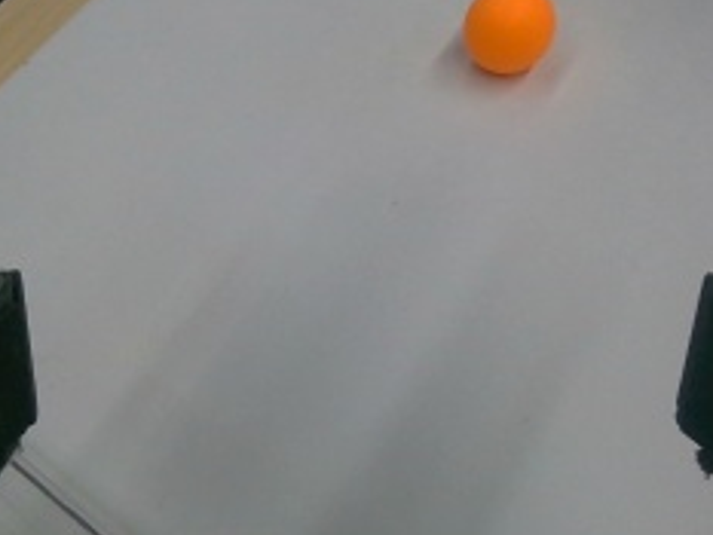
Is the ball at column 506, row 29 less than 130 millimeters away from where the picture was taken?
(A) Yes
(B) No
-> (B)
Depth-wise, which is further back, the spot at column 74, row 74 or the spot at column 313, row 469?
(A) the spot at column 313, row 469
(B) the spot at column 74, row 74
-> (B)
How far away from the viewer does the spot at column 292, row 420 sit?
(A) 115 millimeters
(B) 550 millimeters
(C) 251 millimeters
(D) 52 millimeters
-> (C)
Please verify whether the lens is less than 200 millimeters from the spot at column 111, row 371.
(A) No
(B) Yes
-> (A)
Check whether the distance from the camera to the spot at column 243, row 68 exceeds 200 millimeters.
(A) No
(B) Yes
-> (B)
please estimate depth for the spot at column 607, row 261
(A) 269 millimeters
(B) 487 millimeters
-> (A)
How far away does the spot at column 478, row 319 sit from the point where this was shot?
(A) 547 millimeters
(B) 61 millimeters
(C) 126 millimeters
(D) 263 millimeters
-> (D)
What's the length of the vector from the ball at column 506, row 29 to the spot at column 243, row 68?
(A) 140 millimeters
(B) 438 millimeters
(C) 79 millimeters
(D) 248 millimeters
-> (A)
